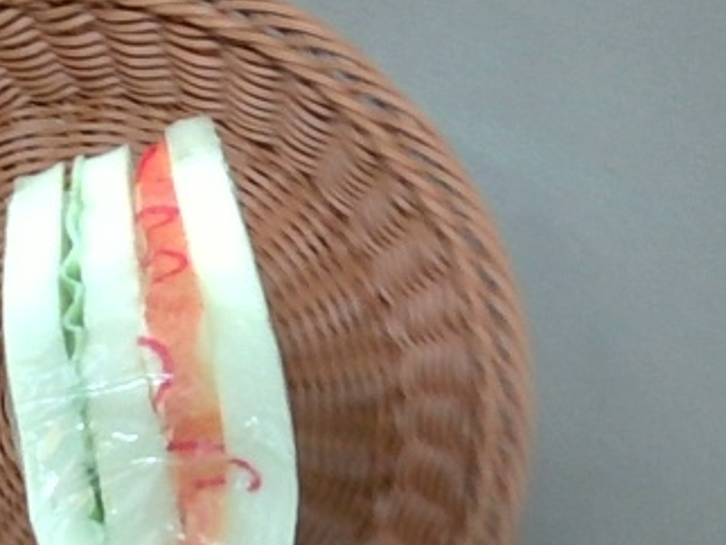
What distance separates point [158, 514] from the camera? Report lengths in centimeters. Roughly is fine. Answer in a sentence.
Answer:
Relative to the camera, point [158, 514] sits at a depth of 13 cm.
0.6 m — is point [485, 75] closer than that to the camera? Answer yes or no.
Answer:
Yes.
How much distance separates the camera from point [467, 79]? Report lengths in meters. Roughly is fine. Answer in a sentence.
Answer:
The range from the camera to point [467, 79] is 0.34 m.
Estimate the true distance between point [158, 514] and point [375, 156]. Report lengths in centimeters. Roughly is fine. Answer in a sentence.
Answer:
Point [158, 514] and point [375, 156] are 17 cm apart.
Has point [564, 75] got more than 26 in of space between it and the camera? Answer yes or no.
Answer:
No.
